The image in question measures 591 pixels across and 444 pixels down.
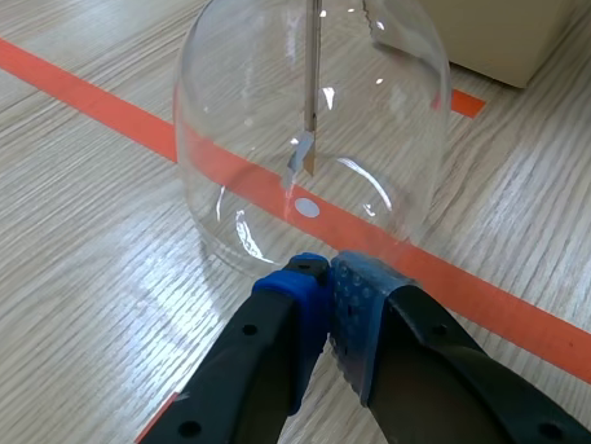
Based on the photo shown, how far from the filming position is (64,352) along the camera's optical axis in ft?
0.561

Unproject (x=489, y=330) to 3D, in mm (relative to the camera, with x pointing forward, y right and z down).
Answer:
(182, 70, 39)

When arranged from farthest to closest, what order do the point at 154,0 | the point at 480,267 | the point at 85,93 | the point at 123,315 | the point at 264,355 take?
the point at 154,0, the point at 85,93, the point at 480,267, the point at 123,315, the point at 264,355

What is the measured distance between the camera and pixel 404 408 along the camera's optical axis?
0.361ft

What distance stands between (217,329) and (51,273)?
70mm

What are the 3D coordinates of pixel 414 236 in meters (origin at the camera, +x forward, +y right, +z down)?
(0.212, 0.049, 0.006)

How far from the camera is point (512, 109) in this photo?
0.896ft

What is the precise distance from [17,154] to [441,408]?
0.223 m

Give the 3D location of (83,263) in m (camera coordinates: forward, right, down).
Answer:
(0.196, -0.083, 0.016)

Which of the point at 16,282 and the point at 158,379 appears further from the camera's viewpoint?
the point at 16,282

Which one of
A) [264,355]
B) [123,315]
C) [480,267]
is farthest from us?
[480,267]

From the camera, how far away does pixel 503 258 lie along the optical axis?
20.5cm

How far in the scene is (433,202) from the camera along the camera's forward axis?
22.5cm

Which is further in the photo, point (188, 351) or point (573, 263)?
point (573, 263)

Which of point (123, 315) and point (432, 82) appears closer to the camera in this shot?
point (432, 82)

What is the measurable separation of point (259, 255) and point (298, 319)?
2.47 inches

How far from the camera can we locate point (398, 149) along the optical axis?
6.58 inches

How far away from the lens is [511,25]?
0.264m

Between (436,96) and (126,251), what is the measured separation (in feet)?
0.422

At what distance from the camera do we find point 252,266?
7.31 inches

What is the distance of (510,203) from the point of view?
0.741 feet

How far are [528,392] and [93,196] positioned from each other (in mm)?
190
